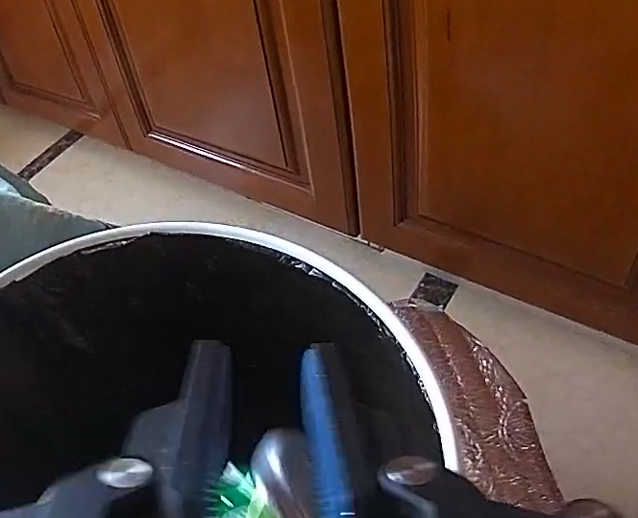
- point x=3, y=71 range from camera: 1.065 m
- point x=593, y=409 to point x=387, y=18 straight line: 0.506 m
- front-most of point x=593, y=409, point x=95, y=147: point x=593, y=409
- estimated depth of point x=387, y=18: 0.531 m
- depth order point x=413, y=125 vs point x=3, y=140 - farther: point x=3, y=140
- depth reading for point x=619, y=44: 0.424 m
